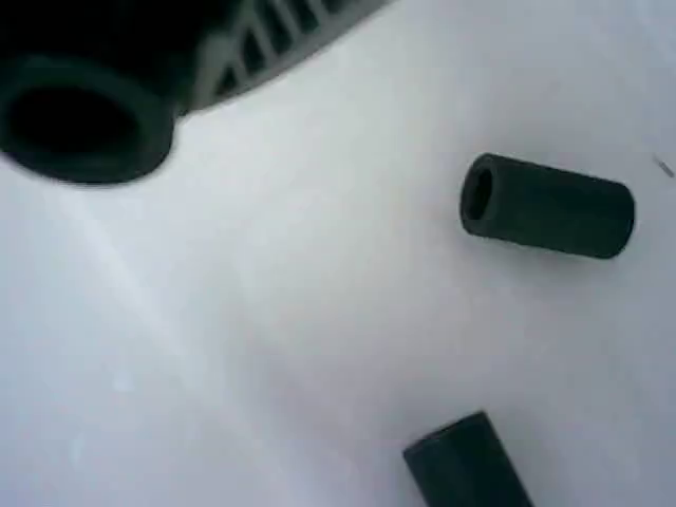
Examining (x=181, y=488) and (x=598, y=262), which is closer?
(x=181, y=488)

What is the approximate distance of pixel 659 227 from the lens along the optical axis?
0.473 feet

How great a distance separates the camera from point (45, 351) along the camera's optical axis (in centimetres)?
9.1

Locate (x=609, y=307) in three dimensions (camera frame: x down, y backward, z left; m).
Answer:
(0.017, -0.133, -0.077)

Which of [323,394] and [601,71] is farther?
[601,71]

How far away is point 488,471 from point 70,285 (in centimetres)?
8.9

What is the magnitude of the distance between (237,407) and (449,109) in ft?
0.300

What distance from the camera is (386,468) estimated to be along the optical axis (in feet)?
0.347

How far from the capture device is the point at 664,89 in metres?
0.156

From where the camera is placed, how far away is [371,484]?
10.4cm

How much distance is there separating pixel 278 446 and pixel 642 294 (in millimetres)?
110

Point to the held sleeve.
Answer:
(85, 120)

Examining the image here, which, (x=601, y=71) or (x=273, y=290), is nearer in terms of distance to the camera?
(x=273, y=290)

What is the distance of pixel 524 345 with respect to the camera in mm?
122

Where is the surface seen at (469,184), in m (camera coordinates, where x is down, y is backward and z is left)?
(-0.016, -0.121, -0.035)

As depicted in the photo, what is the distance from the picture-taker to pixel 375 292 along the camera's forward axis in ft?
0.370

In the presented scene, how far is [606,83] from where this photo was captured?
0.148 meters

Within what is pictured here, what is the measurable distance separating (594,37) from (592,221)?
7.5 centimetres
